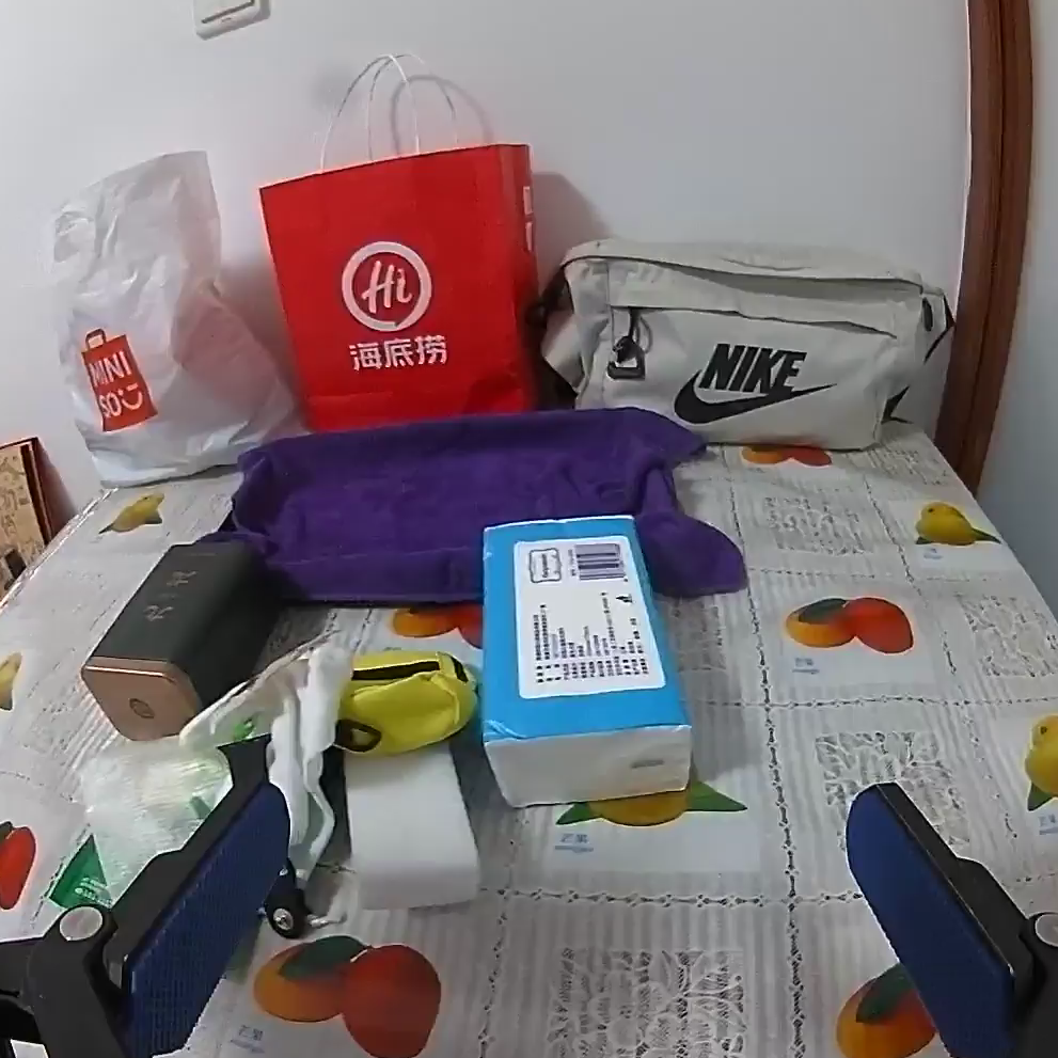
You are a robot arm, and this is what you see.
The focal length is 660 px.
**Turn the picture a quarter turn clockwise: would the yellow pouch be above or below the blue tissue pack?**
above

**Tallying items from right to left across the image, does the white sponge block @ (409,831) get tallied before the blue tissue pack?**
no

